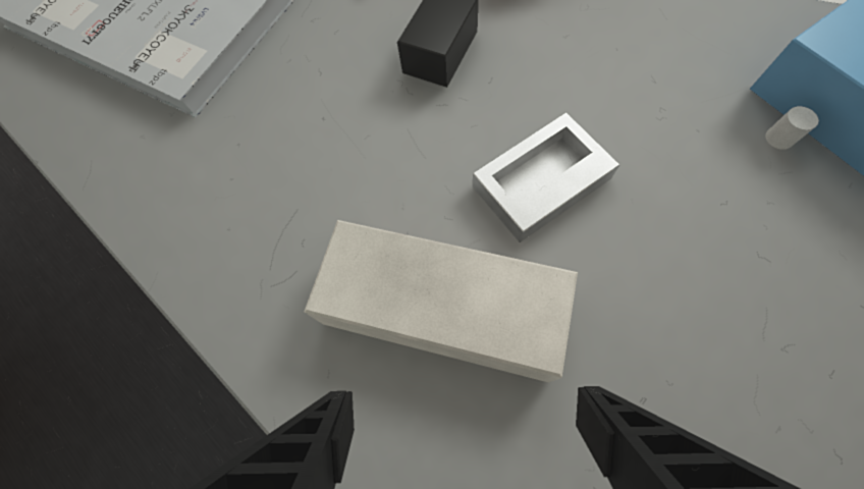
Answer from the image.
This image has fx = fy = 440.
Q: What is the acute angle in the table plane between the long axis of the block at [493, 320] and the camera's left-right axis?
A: 15 degrees
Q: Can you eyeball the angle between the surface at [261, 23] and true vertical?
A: 1 degree
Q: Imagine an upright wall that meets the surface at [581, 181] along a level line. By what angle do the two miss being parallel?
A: 89 degrees
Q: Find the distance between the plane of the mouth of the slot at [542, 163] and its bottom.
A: 1.1 cm
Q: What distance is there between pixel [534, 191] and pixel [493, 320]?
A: 8.4 cm
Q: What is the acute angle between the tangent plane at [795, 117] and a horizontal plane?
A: 1 degree
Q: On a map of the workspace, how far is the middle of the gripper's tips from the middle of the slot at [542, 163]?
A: 12.7 cm
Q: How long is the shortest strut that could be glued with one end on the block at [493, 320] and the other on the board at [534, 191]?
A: 2.0 cm
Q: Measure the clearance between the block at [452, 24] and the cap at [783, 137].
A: 17.6 cm
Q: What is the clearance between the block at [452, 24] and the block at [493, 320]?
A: 11.0 cm
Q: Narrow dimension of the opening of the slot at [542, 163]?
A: 2.1 cm
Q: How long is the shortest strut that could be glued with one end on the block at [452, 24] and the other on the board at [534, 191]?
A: 6.3 cm
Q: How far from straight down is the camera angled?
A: 22 degrees
